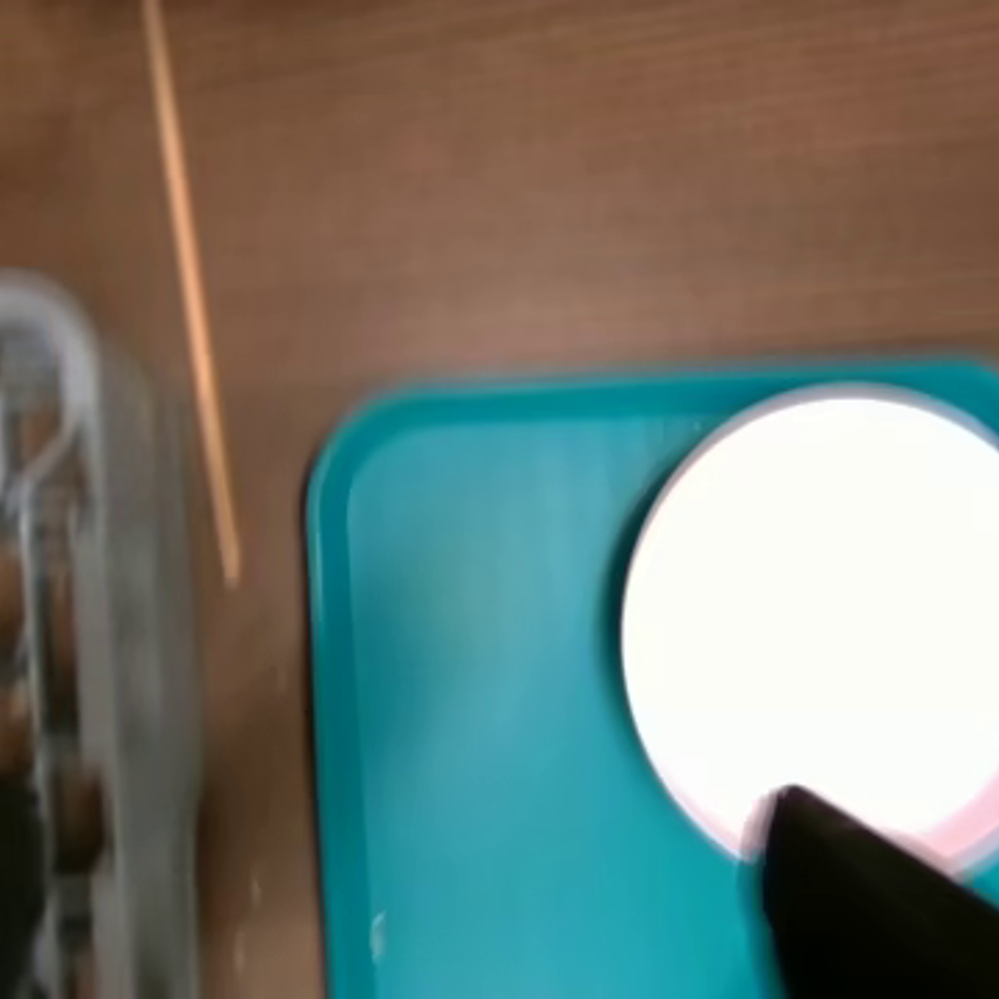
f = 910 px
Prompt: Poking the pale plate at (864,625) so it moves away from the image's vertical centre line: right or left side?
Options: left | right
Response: left

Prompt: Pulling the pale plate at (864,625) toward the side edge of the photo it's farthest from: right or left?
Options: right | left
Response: left

